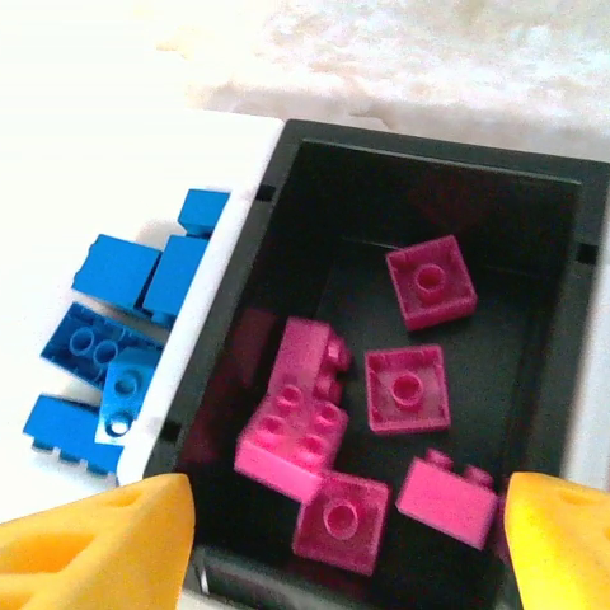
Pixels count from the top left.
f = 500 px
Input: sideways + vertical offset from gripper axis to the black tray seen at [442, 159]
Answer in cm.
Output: 3.4 centimeters to the right, 4.4 centimeters up
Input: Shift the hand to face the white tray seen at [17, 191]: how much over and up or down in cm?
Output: 21.2 centimeters to the left, 0.3 centimeters up
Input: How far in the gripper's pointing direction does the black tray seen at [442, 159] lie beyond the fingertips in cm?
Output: 11.3 centimeters
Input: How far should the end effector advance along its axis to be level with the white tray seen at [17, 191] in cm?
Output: 25.3 centimeters
